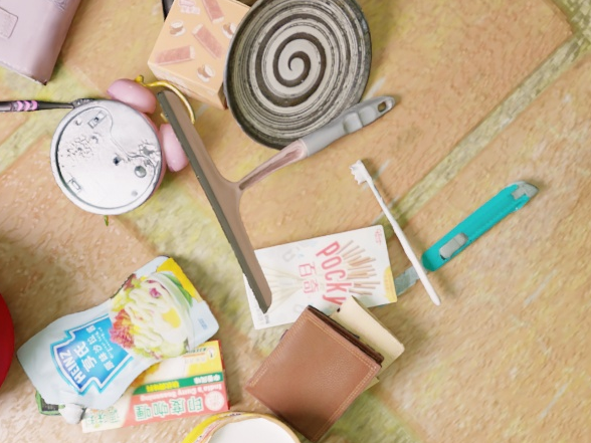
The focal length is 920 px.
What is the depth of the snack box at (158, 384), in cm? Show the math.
Edges: (81, 422), (228, 397)
Physical span ≈ 15.9 cm
Span in pixels = √((228 - 81)² + (422 - 397)²) = 149 px
Distance from the camera = focal length × physical span / span in pixels = 920 × 15.9 / 149 = 98.2 cm
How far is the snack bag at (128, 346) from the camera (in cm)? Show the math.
Edges: (40, 403), (201, 295)
Physical span ≈ 20.1 cm
Span in pixels = √((201 - 40)² + (403 - 295)²) = 194 px
Distance from the camera = focal length × physical span / span in pixels = 920 × 20.1 / 194 = 95.3 cm
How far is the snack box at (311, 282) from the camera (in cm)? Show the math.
Edges: (246, 292), (391, 264)
Physical span ≈ 15.8 cm
Span in pixels = √((391 - 246)² + (292 - 264)²) = 148 px
Distance from the camera = focal length × physical span / span in pixels = 920 × 15.8 / 148 = 98.2 cm
